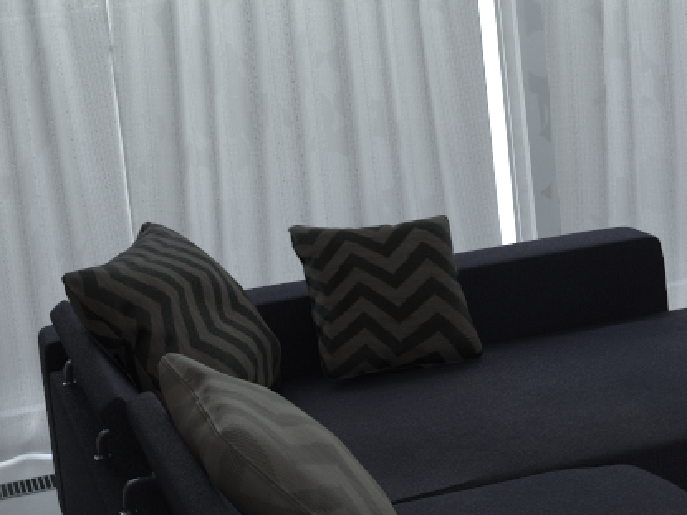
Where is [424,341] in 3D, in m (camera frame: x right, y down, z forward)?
(0.19, 0.20, 3.54)

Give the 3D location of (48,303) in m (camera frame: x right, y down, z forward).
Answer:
(-0.83, 0.13, 4.13)

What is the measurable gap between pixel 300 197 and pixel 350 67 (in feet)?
1.34

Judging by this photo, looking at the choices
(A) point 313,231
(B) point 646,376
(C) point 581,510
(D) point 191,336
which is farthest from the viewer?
(A) point 313,231

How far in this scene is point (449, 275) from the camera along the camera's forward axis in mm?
3632

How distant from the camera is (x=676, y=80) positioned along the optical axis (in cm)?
452

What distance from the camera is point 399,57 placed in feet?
14.2

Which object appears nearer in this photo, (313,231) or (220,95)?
(313,231)

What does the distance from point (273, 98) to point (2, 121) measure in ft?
2.57

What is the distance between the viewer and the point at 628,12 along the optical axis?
442 cm

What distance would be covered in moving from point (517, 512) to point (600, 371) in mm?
743

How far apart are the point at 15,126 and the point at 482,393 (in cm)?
153

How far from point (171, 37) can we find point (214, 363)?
122 cm

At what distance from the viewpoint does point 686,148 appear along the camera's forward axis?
460cm

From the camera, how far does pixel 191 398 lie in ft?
8.00

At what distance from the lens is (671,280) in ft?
15.2

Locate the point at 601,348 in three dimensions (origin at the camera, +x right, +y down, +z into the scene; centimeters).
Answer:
(62, 21, 360)

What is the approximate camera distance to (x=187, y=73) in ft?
13.6

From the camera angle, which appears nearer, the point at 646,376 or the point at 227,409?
the point at 227,409

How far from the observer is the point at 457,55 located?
4.34 metres

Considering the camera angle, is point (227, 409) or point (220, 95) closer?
point (227, 409)

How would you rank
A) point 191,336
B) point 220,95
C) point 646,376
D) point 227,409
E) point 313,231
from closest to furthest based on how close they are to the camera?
1. point 227,409
2. point 191,336
3. point 646,376
4. point 313,231
5. point 220,95

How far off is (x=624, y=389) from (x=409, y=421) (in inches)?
19.3
